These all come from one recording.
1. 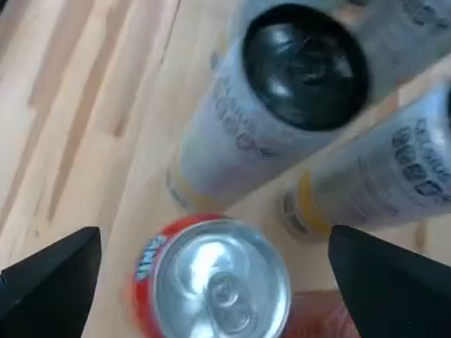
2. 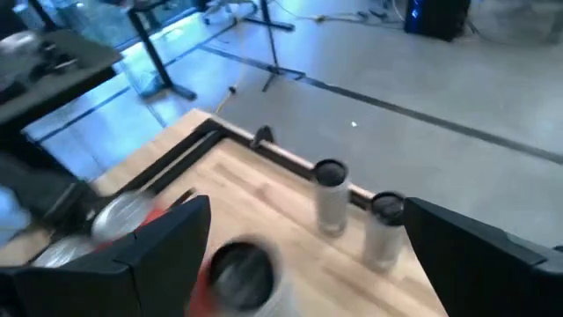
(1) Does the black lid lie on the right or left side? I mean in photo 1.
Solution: Right.
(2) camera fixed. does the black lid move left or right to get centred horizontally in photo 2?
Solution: Left.
